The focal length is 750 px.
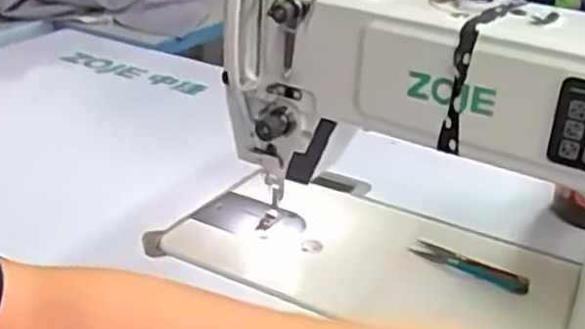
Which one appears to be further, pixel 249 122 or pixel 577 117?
pixel 249 122

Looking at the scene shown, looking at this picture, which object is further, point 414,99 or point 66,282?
point 414,99

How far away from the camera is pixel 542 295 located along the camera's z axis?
58.2 cm

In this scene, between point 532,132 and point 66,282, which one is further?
point 532,132

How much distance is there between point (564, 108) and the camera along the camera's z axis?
0.439 m

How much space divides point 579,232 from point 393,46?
302 millimetres

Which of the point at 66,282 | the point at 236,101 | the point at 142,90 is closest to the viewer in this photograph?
the point at 66,282

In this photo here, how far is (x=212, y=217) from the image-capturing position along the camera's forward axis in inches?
26.07

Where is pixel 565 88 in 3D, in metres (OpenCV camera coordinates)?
(0.160, -0.044, 0.435)

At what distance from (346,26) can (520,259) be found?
26.6 centimetres

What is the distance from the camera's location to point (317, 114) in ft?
1.807

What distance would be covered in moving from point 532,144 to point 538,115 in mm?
19

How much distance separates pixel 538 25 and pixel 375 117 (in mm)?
122

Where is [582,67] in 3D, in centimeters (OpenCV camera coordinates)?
(16.8, -5.6, 43.1)

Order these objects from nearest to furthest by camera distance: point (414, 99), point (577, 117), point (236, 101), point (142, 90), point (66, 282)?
point (66, 282) → point (577, 117) → point (414, 99) → point (236, 101) → point (142, 90)

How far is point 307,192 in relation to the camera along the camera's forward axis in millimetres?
726

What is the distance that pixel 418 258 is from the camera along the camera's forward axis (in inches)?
24.42

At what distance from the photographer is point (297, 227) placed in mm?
662

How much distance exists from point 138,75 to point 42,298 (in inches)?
26.17

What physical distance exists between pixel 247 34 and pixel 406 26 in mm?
126

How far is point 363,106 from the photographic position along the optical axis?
520 millimetres

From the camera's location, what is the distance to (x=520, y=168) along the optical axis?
1.544ft

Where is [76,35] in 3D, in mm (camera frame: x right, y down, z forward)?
(-310, -185, 1089)
